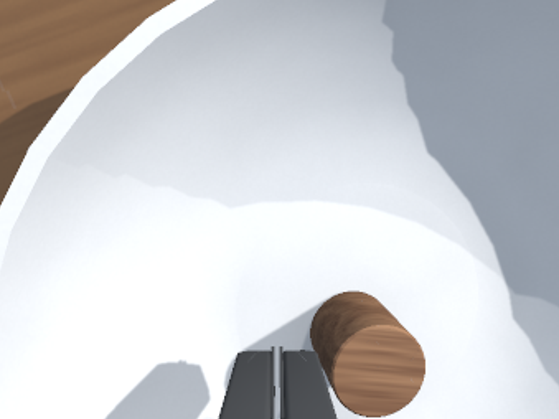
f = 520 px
Q1. Depth estimate for the bowl at (411,188), please.
A1. 127 millimetres

Q2. Estimate depth: the cylinder at (366,355).
A2. 108 millimetres

Q3. Along the viewing direction, how far away is the surface at (228,48)?
A3. 93 millimetres

Q4. How far back from the lens is the surface at (307,23)?
A4. 96 millimetres

